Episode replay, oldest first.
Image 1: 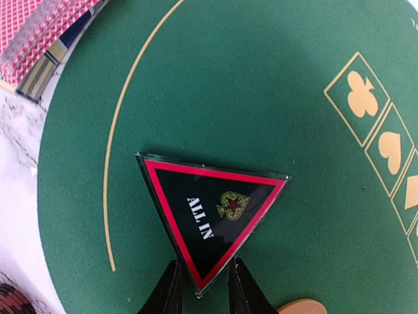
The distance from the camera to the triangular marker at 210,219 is 9.3 cm.
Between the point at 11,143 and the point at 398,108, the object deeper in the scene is the point at 398,108.
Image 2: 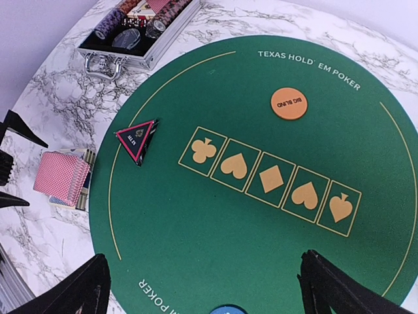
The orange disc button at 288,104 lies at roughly 27.6 cm from the camera.
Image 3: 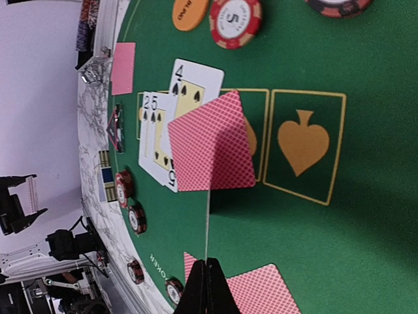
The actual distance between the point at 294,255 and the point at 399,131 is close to 8.8 cm.
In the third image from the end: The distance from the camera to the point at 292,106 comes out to 10.9 cm.
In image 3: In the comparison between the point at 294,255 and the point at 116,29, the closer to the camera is the point at 294,255.
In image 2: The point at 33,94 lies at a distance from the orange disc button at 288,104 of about 55.7 cm.
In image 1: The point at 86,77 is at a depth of 9.6 cm.
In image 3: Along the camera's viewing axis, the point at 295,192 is 11.5 cm out.
